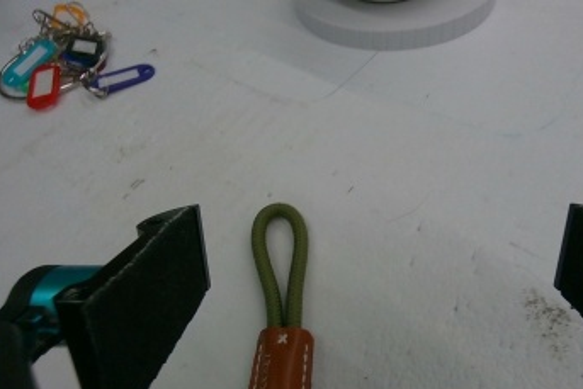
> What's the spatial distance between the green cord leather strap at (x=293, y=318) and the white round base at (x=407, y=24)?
About 0.215 m
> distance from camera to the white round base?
About 0.261 m
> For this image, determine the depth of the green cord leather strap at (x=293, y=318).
About 0.155 m
